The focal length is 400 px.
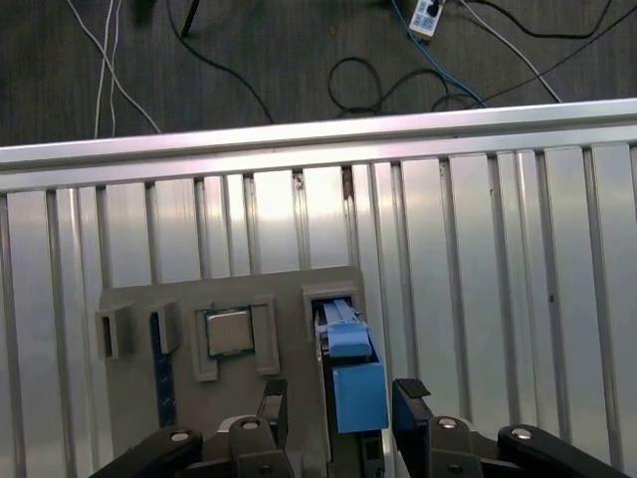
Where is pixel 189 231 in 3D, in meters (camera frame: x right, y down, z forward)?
(-0.101, -0.010, 0.317)

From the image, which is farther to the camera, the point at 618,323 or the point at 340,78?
the point at 340,78

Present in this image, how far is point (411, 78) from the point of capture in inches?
46.12

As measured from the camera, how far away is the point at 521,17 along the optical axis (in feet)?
3.891

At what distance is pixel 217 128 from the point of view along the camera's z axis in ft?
3.814

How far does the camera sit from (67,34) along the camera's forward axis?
1.164m

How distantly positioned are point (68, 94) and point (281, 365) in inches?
48.66

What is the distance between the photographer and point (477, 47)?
3.864ft

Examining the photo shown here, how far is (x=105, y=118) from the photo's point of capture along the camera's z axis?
1160mm

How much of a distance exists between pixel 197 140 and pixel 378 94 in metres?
0.967

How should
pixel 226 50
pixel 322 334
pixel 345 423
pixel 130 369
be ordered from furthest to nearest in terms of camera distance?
1. pixel 226 50
2. pixel 130 369
3. pixel 322 334
4. pixel 345 423

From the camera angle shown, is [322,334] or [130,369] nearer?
[322,334]

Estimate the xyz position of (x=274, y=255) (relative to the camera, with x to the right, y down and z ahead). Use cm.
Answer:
(-3.3, 1.0, 31.7)

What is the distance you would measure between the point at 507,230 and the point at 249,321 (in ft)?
0.719

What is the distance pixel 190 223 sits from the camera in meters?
0.317

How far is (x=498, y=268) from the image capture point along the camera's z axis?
321mm

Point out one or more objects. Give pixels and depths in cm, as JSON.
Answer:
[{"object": "chip", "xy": [230, 332], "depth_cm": 29.7}, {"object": "holder", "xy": [130, 399], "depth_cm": 30.5}, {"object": "disk", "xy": [348, 369], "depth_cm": 15.7}]

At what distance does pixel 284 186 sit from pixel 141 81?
106.9cm
